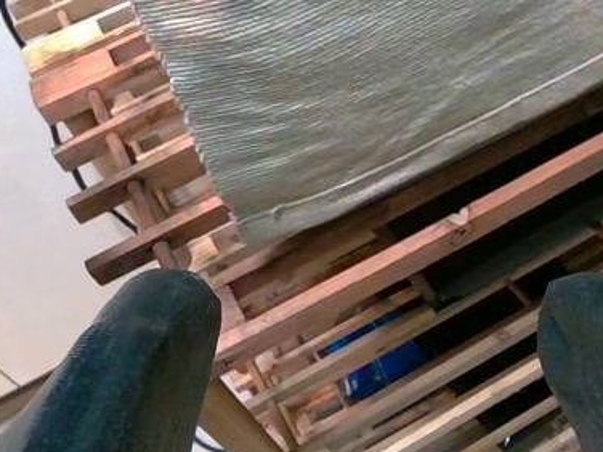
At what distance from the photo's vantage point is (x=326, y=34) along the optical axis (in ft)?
0.673

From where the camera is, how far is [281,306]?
26.6cm

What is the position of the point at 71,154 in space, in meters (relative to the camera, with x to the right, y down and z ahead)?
(-0.133, -0.040, 0.375)

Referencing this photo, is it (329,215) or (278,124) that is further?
(329,215)

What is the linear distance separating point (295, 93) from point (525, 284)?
0.339 meters

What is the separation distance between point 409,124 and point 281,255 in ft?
0.276

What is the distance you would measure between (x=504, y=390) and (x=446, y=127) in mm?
243

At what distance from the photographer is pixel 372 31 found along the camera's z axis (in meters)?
0.210

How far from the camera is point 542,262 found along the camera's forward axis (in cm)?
47.8

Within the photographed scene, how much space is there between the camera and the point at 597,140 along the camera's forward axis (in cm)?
28.7

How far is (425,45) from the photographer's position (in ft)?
0.727

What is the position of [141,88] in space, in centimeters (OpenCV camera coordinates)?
(-10.0, -8.5, 40.7)

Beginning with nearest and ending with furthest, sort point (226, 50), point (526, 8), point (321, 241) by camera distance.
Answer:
point (226, 50) → point (526, 8) → point (321, 241)

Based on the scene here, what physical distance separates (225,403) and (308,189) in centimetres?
12.2

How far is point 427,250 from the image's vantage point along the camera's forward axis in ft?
0.903

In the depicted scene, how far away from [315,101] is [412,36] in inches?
1.57

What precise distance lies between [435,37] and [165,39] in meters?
0.091

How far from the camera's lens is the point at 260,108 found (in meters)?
0.217

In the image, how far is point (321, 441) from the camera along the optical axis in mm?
418

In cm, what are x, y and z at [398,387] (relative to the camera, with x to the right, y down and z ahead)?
(6.8, 11.4, 43.9)

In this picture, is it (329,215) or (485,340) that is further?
(485,340)

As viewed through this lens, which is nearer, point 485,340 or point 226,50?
point 226,50

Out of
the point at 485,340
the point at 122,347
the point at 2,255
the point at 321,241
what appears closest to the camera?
the point at 122,347
